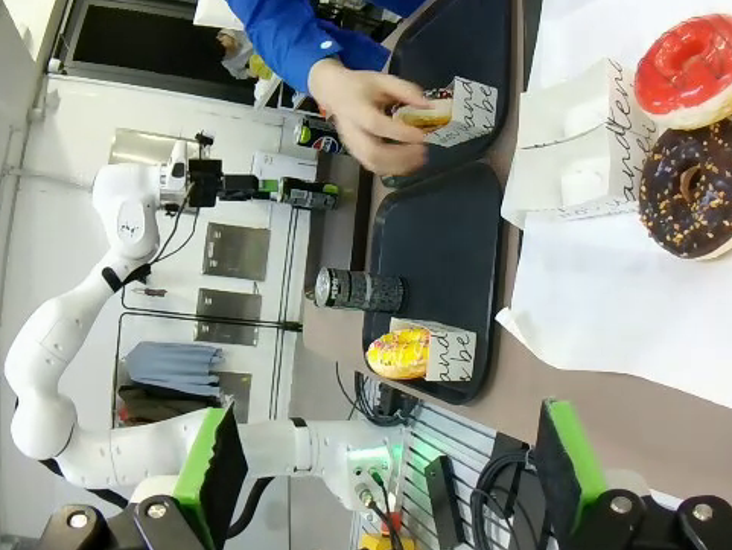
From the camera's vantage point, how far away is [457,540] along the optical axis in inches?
31.37

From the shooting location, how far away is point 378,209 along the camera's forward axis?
0.85 metres

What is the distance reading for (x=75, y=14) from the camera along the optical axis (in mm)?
3819

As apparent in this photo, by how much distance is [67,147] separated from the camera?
12.534 feet

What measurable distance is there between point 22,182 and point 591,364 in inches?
175.63

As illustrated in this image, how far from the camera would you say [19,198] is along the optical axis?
3695 mm

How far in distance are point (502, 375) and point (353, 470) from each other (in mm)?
589

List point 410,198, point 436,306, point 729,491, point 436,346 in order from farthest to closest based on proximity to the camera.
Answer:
point 410,198 > point 436,306 > point 436,346 > point 729,491

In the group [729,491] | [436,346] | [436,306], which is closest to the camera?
[729,491]

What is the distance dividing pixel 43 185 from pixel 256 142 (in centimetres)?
176.2

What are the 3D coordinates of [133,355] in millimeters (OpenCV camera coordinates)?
(-1770, 619, 3914)

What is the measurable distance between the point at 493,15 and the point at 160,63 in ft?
13.71

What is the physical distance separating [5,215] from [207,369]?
6.515 ft

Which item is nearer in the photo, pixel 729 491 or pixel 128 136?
pixel 729 491

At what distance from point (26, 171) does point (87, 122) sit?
0.62 metres

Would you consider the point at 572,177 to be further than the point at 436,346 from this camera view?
No

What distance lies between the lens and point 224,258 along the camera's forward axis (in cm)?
417.5

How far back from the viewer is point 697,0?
0.31m

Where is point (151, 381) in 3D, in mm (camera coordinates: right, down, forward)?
(-1640, 819, 3951)

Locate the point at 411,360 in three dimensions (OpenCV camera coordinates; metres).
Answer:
(0.047, 0.089, 0.570)

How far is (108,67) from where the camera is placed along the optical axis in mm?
3933

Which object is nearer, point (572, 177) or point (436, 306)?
point (572, 177)

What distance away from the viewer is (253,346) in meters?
4.24
